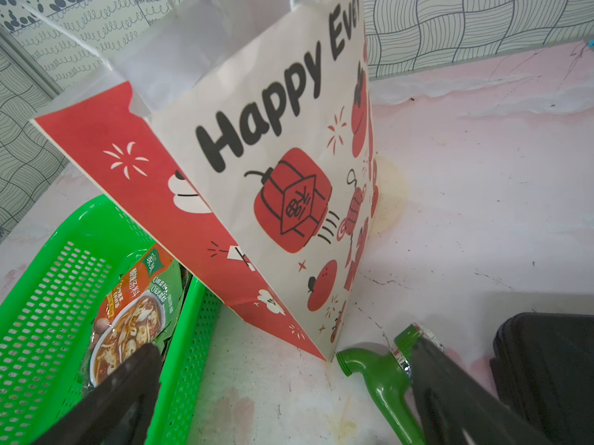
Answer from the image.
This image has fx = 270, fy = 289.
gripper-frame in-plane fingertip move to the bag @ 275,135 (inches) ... 0.1 to the left / 2.4 up
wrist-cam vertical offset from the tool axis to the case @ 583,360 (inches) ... 2.7 down
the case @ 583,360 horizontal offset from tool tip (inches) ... 7.3 to the right
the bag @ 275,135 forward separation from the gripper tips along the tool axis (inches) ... 2.1
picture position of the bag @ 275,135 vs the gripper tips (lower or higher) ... higher
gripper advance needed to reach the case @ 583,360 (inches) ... 1.8
